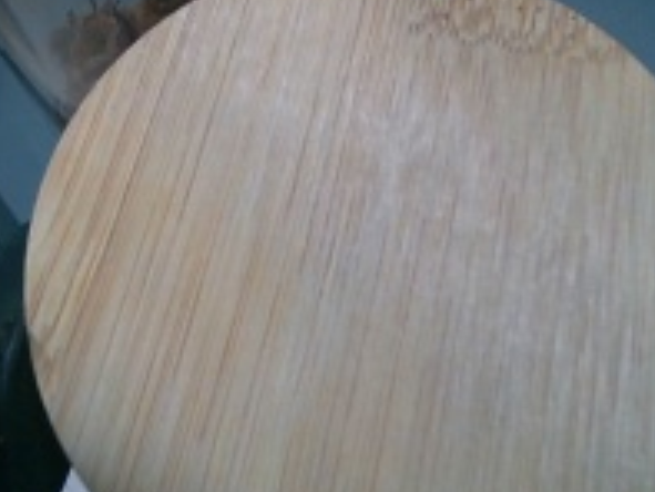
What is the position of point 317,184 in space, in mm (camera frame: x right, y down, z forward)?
(-1, -6, 64)

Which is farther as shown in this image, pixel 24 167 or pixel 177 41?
pixel 24 167

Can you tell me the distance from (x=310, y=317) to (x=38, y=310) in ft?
0.08

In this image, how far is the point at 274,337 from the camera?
6.0cm

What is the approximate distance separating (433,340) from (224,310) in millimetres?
18

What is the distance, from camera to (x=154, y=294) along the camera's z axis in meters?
0.06

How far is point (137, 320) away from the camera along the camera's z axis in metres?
0.06

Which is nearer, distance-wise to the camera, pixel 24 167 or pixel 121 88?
pixel 121 88

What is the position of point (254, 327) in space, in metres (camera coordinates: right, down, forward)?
(-0.006, 0.007, 0.060)

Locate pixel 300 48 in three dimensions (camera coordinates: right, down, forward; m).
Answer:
(-0.003, -0.019, 0.068)

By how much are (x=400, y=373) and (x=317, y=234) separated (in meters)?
0.01

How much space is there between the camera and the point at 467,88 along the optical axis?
68 mm

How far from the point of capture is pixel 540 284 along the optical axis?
63mm

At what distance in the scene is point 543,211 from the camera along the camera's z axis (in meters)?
0.07

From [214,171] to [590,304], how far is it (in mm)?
34

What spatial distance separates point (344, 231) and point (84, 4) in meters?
0.06

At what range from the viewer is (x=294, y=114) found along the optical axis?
0.217ft

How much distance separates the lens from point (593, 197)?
0.214 feet

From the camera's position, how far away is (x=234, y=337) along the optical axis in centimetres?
6.0

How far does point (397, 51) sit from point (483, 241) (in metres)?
0.02
